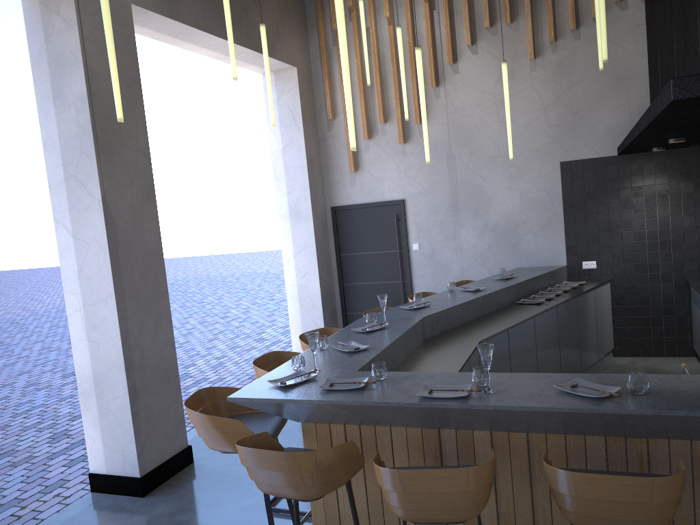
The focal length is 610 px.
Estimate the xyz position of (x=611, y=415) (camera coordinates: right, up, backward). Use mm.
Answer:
(1094, -642, -2536)

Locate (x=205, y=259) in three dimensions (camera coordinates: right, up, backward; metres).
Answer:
(-7.85, 0.17, -32.92)

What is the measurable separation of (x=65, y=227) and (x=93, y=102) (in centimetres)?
96

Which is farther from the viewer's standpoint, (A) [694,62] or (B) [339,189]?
(B) [339,189]

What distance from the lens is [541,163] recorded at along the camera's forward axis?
7.06 m

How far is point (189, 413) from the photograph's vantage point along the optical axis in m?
3.32

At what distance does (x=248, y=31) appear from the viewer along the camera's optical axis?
21.4 ft

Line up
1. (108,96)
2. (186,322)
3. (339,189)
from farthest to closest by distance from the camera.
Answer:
(186,322) > (339,189) > (108,96)

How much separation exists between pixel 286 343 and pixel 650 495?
26.3ft

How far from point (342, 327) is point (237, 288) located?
10341 mm

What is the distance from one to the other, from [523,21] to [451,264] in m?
2.95

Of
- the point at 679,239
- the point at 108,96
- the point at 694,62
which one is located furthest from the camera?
the point at 679,239

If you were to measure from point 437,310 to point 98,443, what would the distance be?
2.91m

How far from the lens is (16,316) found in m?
16.6

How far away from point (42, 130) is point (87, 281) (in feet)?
3.89

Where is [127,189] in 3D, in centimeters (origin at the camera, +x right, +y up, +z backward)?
(-172, 57, -468)

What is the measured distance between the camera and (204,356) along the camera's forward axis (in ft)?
30.9

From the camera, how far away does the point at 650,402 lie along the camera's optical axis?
99.9 inches

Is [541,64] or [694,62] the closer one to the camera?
[694,62]

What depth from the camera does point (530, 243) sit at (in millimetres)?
7213

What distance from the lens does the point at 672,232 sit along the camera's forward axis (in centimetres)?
664

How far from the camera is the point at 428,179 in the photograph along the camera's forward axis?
7573mm

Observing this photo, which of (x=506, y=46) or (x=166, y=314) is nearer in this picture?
(x=166, y=314)
